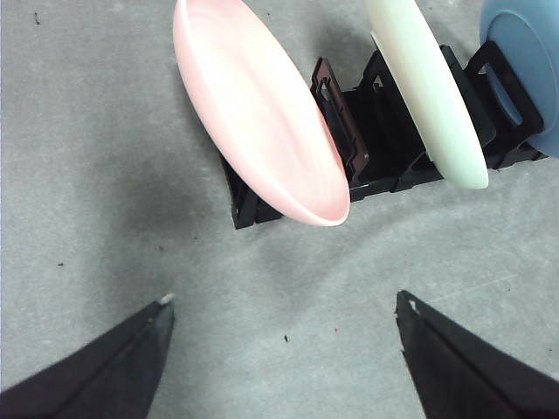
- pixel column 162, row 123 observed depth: 37.1 centimetres.
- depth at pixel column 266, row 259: 34.1 centimetres.
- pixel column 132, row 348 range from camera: 9.5 centimetres.
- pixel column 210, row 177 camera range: 36.0 centimetres.
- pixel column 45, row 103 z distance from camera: 35.4 centimetres.
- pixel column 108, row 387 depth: 8.6 centimetres.
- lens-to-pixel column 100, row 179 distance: 33.7 centimetres.
